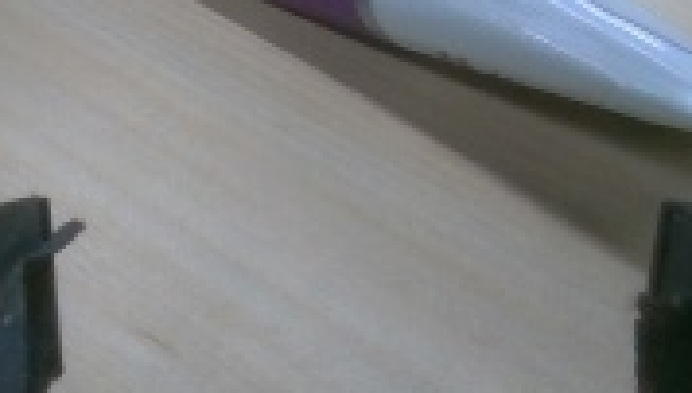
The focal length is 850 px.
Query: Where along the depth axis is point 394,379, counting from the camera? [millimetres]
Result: about 141 millimetres
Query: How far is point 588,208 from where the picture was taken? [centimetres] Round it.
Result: about 16 centimetres
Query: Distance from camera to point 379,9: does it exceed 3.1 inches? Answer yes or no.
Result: yes
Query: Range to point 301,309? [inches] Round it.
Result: about 6 inches
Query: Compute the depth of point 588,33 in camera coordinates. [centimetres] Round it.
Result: about 14 centimetres
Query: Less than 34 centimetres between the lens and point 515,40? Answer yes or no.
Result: yes
